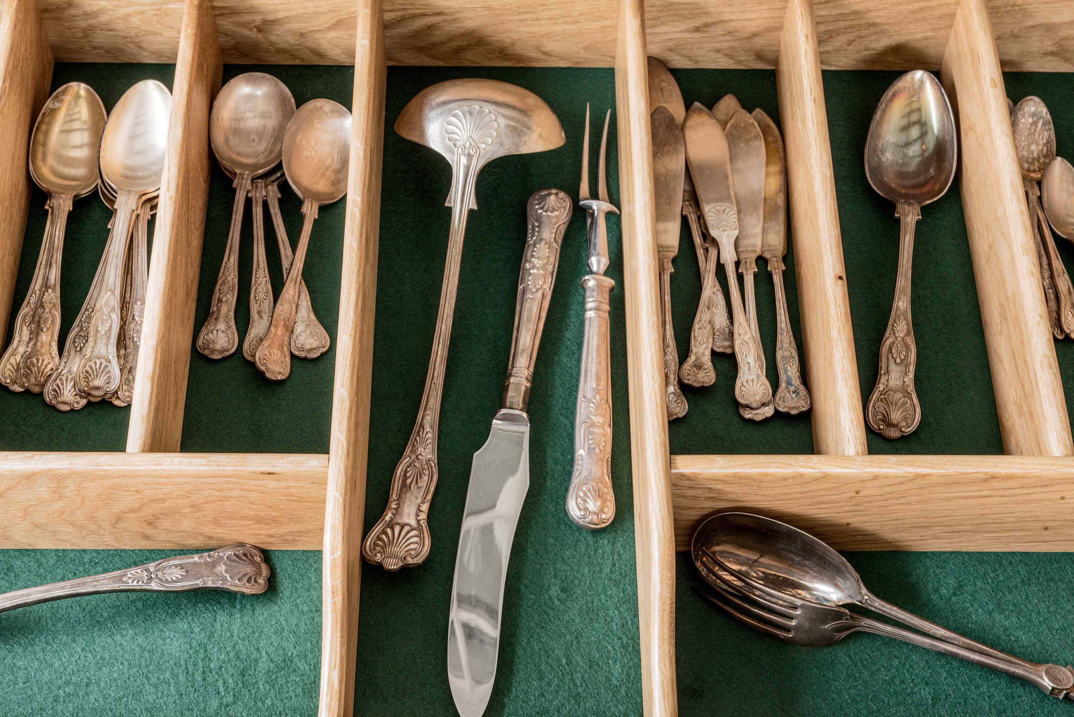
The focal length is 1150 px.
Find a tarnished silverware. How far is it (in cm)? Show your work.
Position in the image: (469, 148)
Endpoints: (396, 565), (487, 79)
Apparent size = sqrt((487 - 396)**2 + (565 - 79)**2) = 494 px
Real size ~ 29.2 cm
Distance = focal length * real size / apparent size = 1150 * 29.2 / 494 = 68.0 cm
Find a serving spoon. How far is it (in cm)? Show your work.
Position in the image: (911, 186)
Endpoints: (891, 438), (917, 70)
Apparent size = sqrt((917 - 891)**2 + (438 - 70)**2) = 369 px
Real size ~ 22.3 cm
Distance = focal length * real size / apparent size = 1150 * 22.3 / 369 = 69.5 cm
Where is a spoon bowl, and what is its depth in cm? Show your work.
Position in the image: (912, 141)
Endpoints: (908, 201), (918, 70)
Apparent size = sqrt((918 - 908)**2 + (201 - 70)**2) = 131 px
Real size ~ 8.0 cm
Distance = focal length * real size / apparent size = 1150 * 8.0 / 131 = 70.2 cm
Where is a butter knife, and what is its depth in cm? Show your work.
Position in the image: (724, 233)
Endpoints: (696, 102), (756, 408)
Apparent size = sqrt((756 - 696)**2 + (408 - 102)**2) = 312 px
Real size ~ 18.4 cm
Distance = focal length * real size / apparent size = 1150 * 18.4 / 312 = 67.8 cm
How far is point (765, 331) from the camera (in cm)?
66.4
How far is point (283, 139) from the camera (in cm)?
68.4
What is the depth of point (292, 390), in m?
0.645
